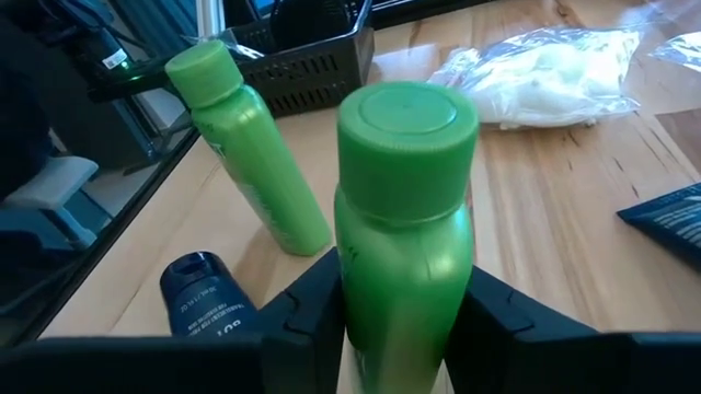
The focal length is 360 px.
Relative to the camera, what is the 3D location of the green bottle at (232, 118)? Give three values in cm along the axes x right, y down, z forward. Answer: [-4.4, -2.8, 12.6]
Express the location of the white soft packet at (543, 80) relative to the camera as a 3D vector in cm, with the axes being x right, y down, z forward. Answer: [9.2, -5.7, 17.4]
